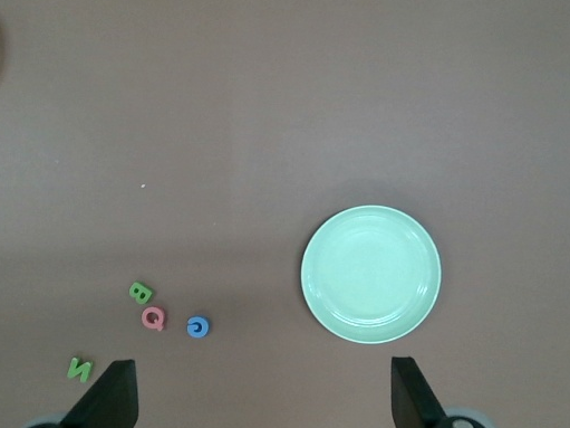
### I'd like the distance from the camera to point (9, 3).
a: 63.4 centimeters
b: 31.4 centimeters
a

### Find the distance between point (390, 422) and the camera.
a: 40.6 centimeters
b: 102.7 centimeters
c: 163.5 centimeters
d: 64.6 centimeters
d

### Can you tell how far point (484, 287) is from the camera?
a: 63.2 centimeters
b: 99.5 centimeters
a

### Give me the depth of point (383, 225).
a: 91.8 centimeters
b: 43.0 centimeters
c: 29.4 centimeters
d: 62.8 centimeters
d

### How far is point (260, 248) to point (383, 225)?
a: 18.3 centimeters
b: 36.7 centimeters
a

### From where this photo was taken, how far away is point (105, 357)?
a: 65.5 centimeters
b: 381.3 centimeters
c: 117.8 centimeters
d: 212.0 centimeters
a

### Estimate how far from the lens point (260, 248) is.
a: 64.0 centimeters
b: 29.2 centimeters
a

